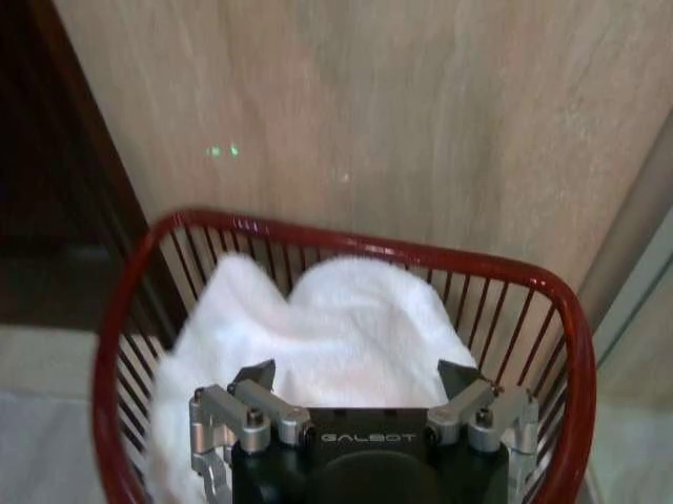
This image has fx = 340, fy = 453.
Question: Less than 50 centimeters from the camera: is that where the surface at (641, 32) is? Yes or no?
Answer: Yes.

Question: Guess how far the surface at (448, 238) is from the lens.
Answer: 33.1 centimeters.

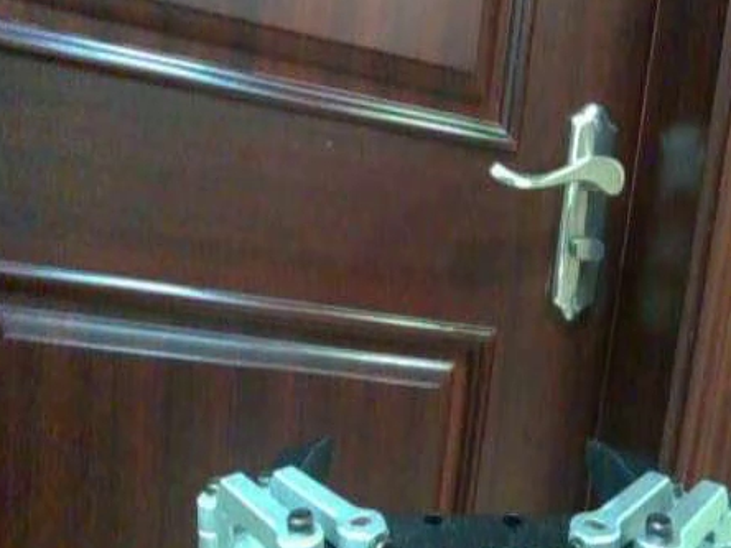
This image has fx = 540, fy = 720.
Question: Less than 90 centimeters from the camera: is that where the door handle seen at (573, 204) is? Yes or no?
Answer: Yes.

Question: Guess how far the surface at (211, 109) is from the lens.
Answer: 43.4 centimeters.

